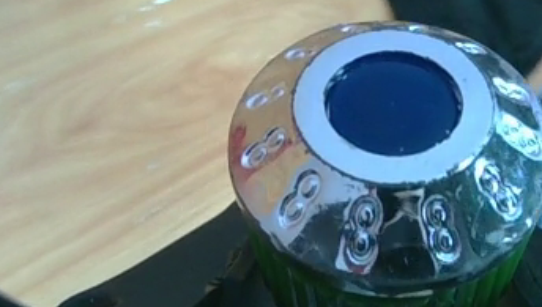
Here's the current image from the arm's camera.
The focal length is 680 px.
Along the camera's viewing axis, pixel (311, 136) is 7.1 cm out.
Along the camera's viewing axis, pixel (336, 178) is 6.9 cm out.
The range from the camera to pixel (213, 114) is 35.8 cm.
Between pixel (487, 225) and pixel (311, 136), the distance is 2.0 cm.
